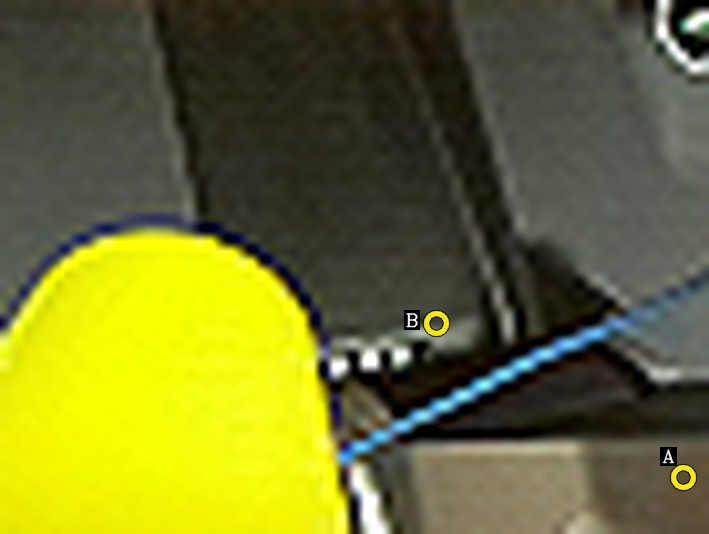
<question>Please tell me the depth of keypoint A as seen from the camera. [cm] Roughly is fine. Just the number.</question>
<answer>28</answer>
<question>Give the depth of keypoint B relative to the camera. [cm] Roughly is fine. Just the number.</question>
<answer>58</answer>
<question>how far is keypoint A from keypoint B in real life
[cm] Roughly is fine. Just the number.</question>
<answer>31</answer>
